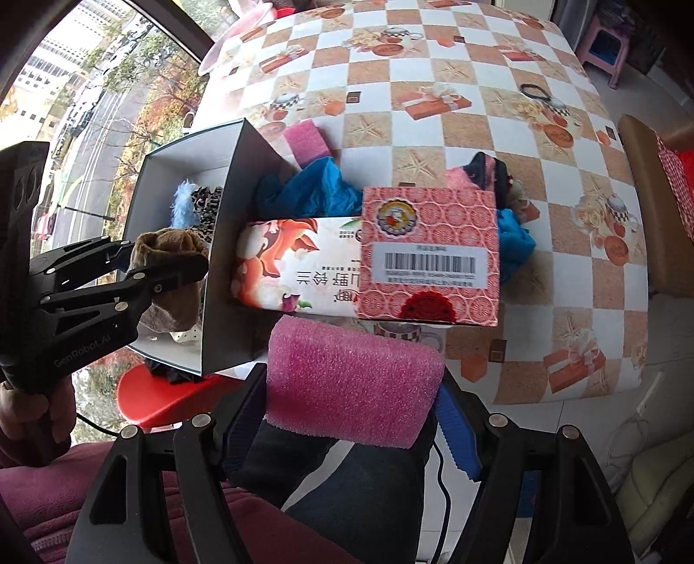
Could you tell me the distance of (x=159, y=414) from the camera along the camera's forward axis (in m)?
0.43

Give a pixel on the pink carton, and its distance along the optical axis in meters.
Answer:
(429,256), 0.134 meters

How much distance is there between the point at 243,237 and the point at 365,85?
0.28 metres

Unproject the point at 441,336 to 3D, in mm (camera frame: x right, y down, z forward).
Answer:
(97, 42, 270)

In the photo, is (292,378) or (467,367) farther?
(467,367)

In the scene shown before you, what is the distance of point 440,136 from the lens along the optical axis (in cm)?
27.8

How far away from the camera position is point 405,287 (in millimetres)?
137

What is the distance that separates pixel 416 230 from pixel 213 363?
0.752 ft

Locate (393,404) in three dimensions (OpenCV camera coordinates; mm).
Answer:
(17, 43, 100)

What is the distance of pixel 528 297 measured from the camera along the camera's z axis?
0.25 metres

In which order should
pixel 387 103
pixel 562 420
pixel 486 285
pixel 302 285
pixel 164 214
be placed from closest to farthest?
pixel 486 285 → pixel 302 285 → pixel 387 103 → pixel 164 214 → pixel 562 420

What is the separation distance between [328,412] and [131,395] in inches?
27.56

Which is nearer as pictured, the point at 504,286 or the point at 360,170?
the point at 504,286

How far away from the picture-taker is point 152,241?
0.13m

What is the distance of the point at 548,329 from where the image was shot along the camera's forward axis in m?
0.24

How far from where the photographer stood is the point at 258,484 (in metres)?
0.29

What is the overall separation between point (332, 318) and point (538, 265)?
242 mm

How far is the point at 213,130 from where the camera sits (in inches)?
9.88
